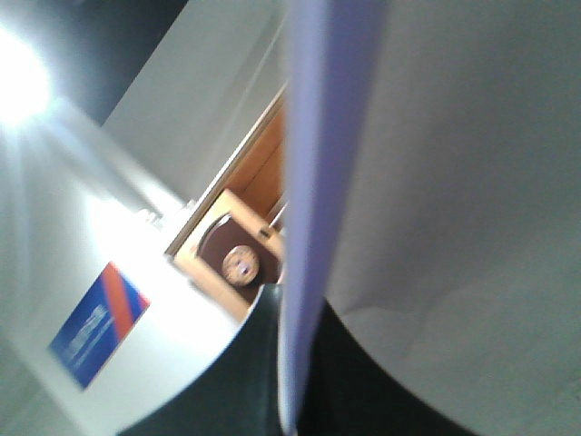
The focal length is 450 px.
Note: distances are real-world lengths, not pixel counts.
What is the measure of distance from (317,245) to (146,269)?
214.4cm

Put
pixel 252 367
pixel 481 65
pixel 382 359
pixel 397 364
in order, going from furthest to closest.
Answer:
pixel 397 364
pixel 382 359
pixel 481 65
pixel 252 367

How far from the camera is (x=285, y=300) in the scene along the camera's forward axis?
11.1cm

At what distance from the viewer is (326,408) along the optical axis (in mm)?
66

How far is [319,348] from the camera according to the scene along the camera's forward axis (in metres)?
0.086

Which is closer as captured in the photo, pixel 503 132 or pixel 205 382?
pixel 205 382

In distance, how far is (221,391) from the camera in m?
0.070

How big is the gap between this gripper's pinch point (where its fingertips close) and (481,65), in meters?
0.336

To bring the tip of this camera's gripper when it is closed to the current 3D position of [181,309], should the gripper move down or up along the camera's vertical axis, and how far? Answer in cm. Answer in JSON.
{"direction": "down", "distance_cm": 44.1}

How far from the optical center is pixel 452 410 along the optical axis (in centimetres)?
56.8

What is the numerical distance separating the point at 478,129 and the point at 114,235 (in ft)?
6.609

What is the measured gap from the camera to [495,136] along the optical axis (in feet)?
1.341

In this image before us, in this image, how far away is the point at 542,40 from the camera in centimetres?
36.4

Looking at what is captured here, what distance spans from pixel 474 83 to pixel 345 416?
0.378 m

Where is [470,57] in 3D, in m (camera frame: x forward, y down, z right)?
(0.377, -0.121, 0.150)

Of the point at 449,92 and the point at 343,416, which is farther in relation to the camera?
the point at 449,92

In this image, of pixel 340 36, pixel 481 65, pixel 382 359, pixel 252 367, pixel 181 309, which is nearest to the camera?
pixel 340 36

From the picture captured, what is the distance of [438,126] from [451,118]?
0.013 m

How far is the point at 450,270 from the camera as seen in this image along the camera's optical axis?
51.1cm

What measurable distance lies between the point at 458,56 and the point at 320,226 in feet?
1.200

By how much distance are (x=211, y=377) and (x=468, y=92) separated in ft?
1.241

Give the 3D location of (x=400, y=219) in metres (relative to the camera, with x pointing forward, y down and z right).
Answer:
(0.454, 0.016, 0.111)

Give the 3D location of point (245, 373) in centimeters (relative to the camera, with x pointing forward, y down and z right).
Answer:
(7.6, 2.8, -0.7)

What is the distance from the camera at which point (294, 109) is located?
5.7cm

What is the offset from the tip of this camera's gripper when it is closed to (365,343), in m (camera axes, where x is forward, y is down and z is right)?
(0.414, 0.135, 0.089)

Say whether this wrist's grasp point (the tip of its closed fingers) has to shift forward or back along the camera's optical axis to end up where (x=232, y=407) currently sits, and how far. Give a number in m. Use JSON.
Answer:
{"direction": "back", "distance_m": 0.055}

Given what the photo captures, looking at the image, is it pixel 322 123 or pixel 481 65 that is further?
pixel 481 65
